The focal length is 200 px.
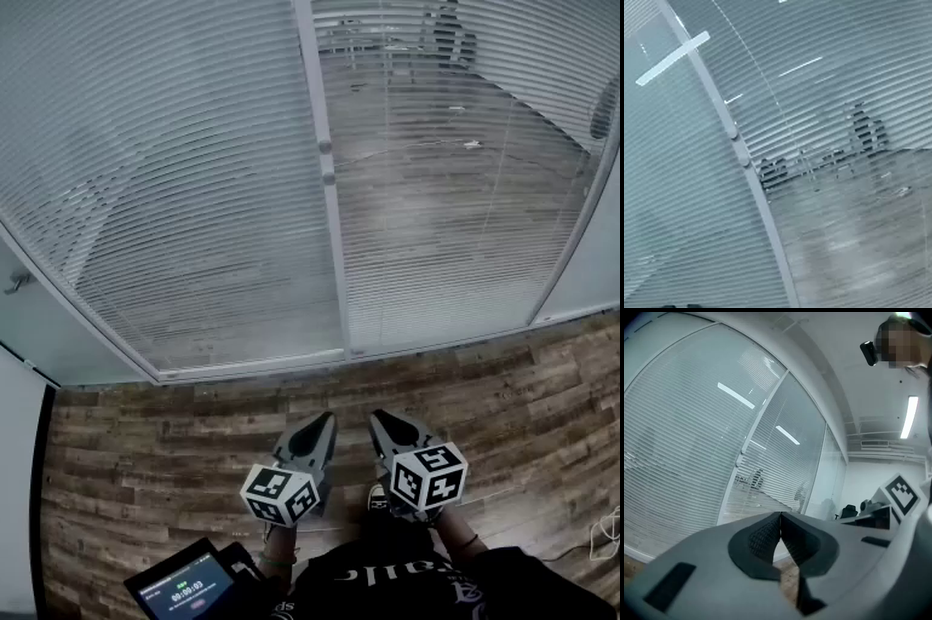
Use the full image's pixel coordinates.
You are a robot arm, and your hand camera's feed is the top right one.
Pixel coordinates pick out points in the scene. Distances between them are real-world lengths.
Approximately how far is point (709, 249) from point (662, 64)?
0.817m

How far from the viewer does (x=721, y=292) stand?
2.314ft

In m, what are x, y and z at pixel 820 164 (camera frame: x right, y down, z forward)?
(0.144, 0.031, 0.735)

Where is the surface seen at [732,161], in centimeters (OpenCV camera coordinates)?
(-16.0, 2.3, 73.4)

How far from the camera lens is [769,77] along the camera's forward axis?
0.750m

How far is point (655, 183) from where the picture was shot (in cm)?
72.3

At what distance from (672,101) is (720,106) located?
214 millimetres

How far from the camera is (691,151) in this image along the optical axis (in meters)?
0.733

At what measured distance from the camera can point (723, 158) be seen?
28.94 inches

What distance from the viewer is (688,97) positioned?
744 millimetres

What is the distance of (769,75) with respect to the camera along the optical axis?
29.54 inches

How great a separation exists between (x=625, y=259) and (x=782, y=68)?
1128mm

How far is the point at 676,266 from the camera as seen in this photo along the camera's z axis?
70.5 cm

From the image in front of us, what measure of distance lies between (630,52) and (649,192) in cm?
68.4
